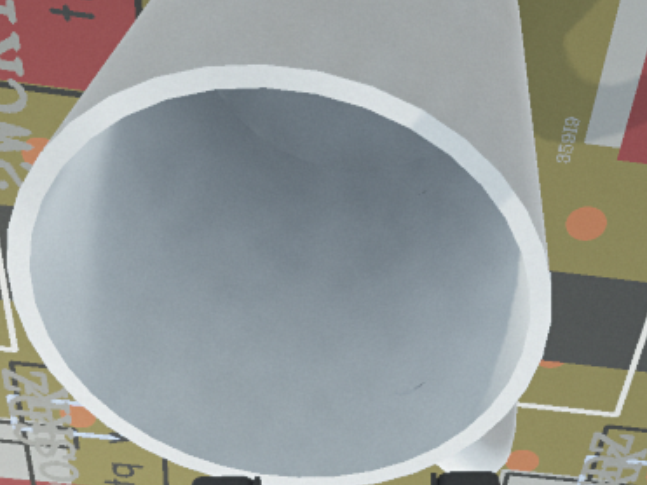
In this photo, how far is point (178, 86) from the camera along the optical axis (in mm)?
119

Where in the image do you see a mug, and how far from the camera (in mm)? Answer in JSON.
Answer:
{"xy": [302, 211], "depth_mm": 220}

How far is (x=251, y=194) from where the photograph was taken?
0.22 m

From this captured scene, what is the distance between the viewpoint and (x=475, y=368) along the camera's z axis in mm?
156

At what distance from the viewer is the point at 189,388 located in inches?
6.60

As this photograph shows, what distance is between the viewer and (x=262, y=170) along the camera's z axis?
0.742 feet

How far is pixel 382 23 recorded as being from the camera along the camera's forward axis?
13.1 cm
